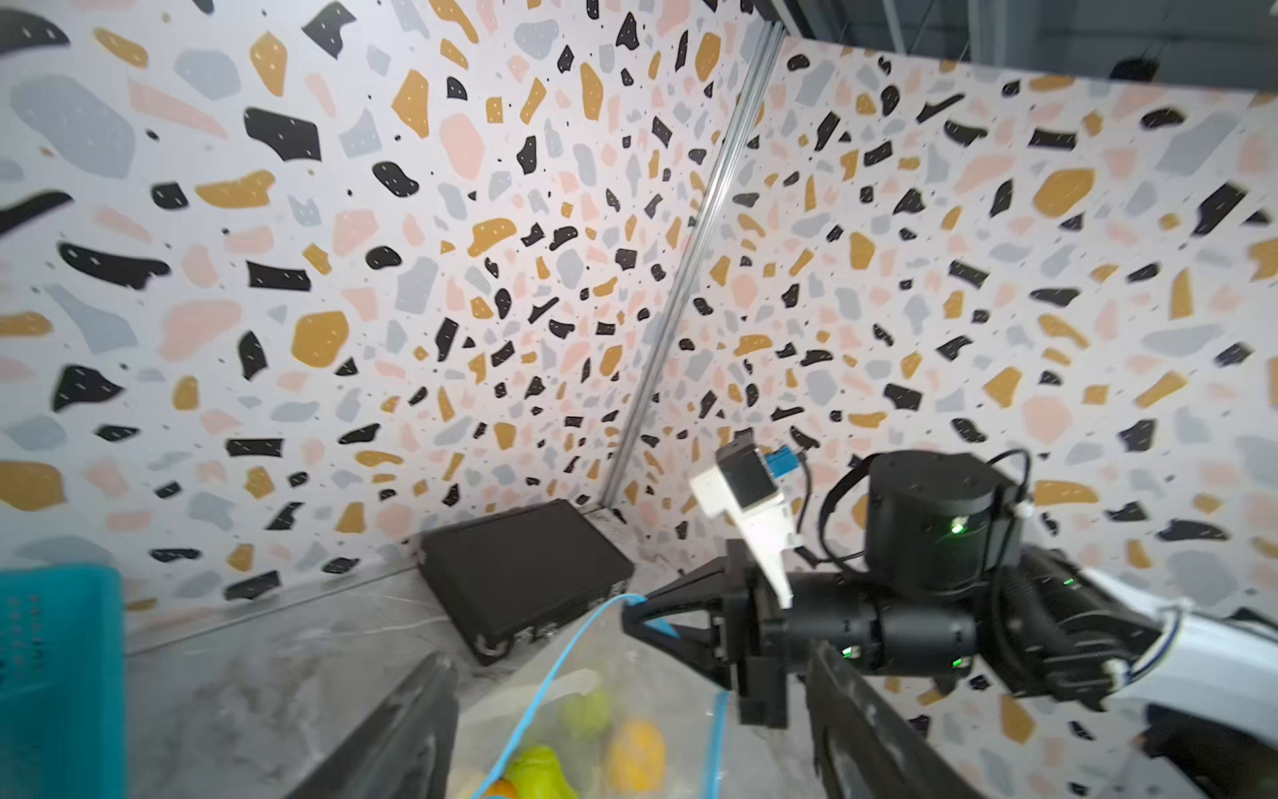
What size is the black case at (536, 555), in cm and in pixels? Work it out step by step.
Real size ≈ 27.7 cm
Edges: (445, 609), (590, 524)
Size in pixels = √((590 − 445)² + (609 − 524)²) = 168 px
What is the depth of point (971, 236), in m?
0.658
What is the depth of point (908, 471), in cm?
25.6
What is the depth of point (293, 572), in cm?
60.1
